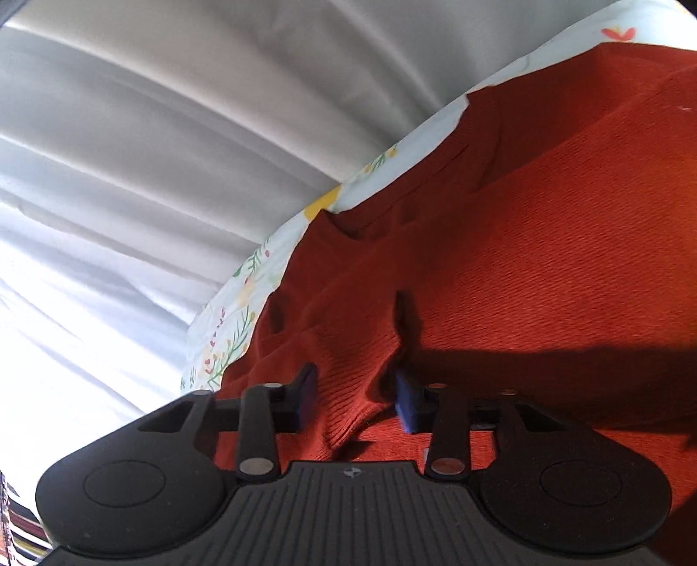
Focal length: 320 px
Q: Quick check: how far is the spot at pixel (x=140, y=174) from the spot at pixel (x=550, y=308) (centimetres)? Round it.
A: 43 centimetres
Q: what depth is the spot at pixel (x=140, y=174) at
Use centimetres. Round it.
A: 32 centimetres
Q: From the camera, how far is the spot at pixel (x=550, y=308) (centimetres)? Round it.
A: 11 centimetres
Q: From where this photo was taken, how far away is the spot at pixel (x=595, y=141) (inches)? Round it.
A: 4 inches
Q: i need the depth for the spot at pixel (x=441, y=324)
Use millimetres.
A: 154 millimetres
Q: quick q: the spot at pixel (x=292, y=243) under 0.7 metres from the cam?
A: yep
